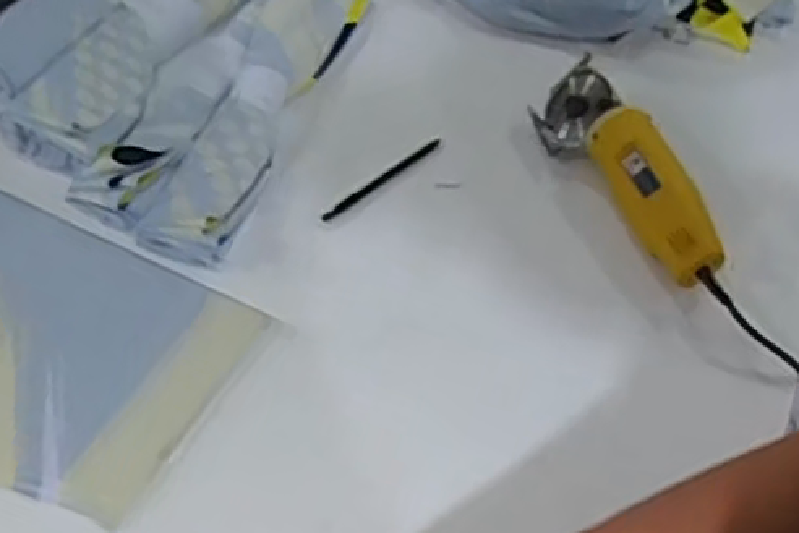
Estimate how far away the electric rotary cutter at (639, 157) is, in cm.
85.9
